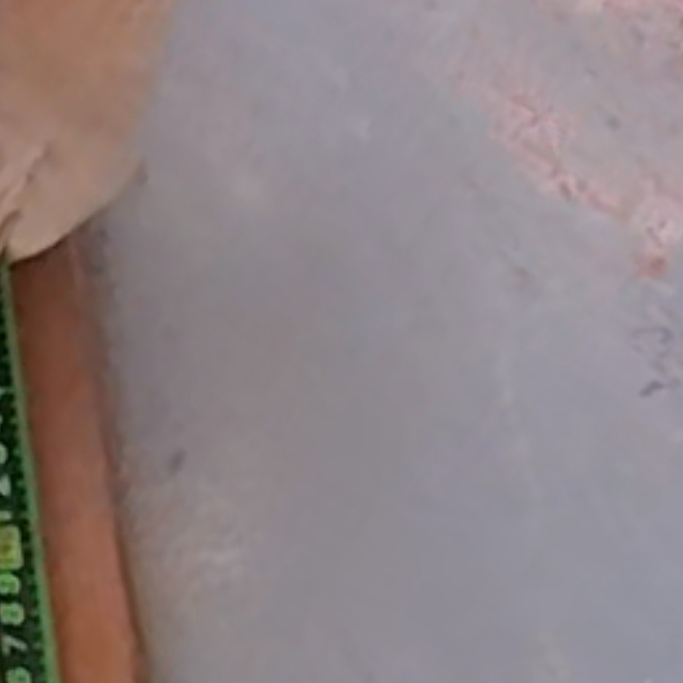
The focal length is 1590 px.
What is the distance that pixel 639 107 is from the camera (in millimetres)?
615

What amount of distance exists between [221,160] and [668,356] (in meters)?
0.18

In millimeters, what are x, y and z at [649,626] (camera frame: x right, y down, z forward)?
(102, 94, 516)

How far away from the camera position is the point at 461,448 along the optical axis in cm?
54.5

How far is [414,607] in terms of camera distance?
1.692 ft

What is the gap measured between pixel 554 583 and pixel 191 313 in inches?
6.31

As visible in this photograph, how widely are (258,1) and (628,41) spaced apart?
5.77 inches

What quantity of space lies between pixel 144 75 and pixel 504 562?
193 millimetres

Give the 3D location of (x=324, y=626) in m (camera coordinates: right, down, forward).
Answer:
(-0.006, 0.092, 0.511)

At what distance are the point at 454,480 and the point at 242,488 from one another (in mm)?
72

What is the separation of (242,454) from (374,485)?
0.05 m

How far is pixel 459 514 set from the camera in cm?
53.4

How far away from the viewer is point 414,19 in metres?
0.64

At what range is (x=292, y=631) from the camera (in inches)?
20.04

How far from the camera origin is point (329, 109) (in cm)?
61.3

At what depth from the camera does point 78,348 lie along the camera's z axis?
0.54 metres

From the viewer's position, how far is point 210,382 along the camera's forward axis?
556 millimetres

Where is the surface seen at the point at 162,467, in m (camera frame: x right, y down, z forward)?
(-0.060, 0.042, 0.538)
